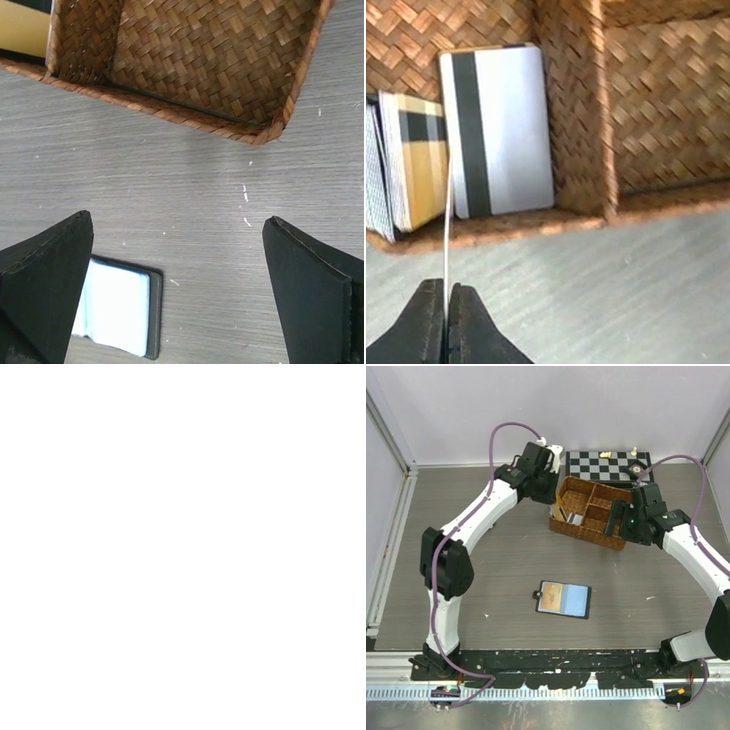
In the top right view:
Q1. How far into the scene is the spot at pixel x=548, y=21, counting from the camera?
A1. about 291 millimetres

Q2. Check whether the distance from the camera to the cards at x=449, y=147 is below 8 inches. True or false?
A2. false

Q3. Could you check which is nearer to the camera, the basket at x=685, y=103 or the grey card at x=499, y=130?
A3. the grey card

